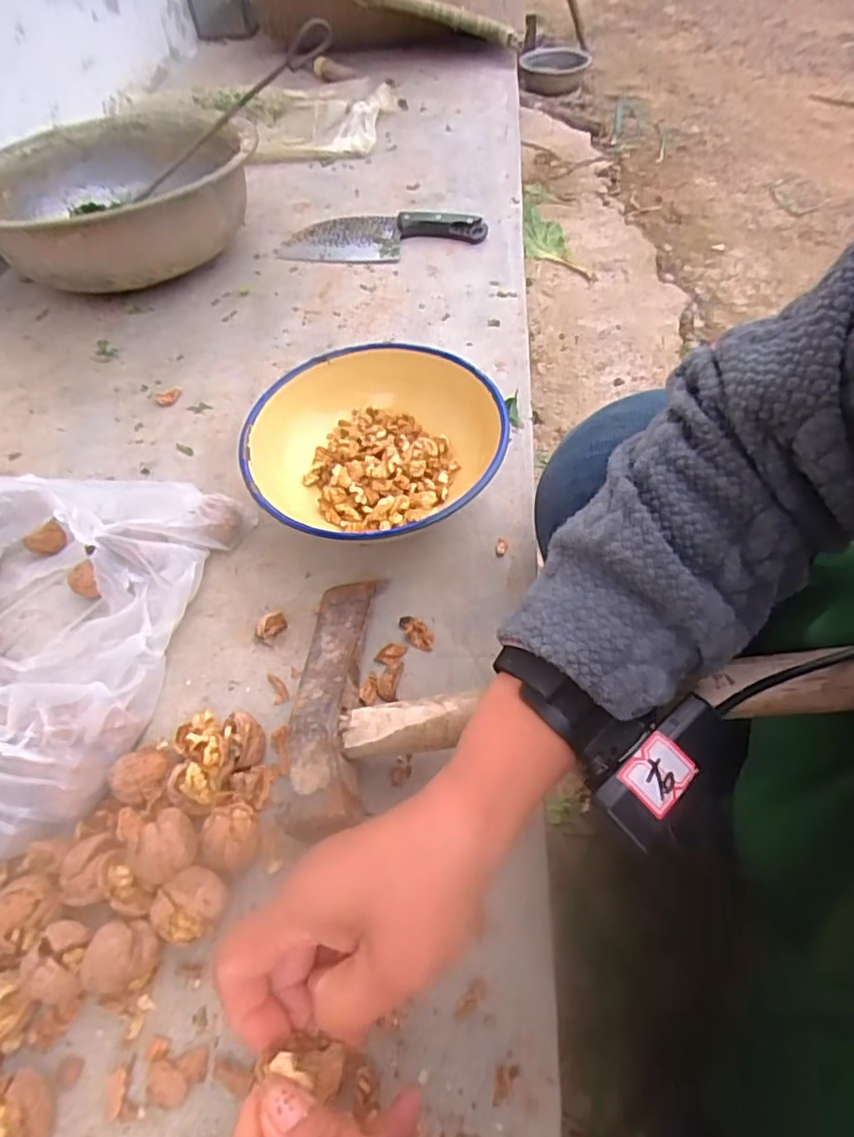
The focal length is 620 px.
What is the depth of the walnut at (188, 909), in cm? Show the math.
Opposite edges: (156, 933), (222, 880)
True size ≈ 4.6 cm
Size in pixels = √((222 - 156)² + (933 - 880)²) = 85 px
Depth = focal length · true size / size in pixels = 620 · 4.6 / 85 = 33.6 cm
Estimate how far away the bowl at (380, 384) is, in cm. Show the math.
Opposite edges: (239, 441), (509, 441)
True size ≈ 21.3 cm
Size in pixels = 509 - 239 = 270 px
Depth = focal length · true size / size in pixels = 620 · 21.3 / 270 = 48.9 cm
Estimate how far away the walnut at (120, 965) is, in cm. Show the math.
Opposite edges: (118, 919), (118, 1000)
True size ≈ 4.2 cm
Size in pixels = 1000 - 919 = 81 px
Depth = focal length · true size / size in pixels = 620 · 4.2 / 81 = 32.1 cm
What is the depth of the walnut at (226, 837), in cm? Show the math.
Opposite edges: (235, 801), (235, 874)
True size ≈ 4.2 cm
Size in pixels = 874 - 801 = 73 px
Depth = focal length · true size / size in pixels = 620 · 4.2 / 73 = 35.7 cm
